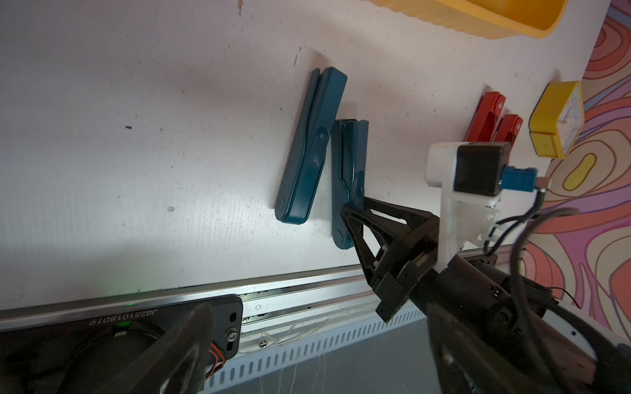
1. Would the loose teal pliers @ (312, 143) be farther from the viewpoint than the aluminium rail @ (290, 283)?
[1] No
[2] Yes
[1] No
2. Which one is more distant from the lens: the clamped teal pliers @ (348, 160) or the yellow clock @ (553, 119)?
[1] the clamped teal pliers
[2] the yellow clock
[2] the yellow clock
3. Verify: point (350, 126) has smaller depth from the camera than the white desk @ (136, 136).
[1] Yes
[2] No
[2] No
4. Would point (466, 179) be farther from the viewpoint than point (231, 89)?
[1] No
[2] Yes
[1] No
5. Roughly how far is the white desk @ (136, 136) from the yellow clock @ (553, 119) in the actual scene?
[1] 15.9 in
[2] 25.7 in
[2] 25.7 in
